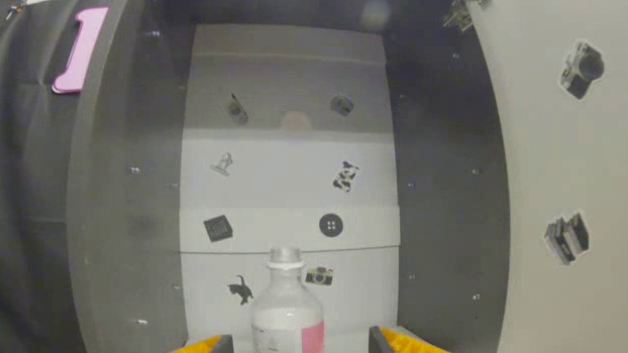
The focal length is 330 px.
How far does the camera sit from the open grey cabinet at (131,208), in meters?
About 0.276 m.
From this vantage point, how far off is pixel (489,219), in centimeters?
I'd say 31.6 cm.
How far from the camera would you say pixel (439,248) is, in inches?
16.4 in, roughly.
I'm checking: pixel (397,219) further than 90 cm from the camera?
No.
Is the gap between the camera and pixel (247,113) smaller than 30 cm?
No.
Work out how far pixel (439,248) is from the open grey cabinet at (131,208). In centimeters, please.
About 38.7 cm.
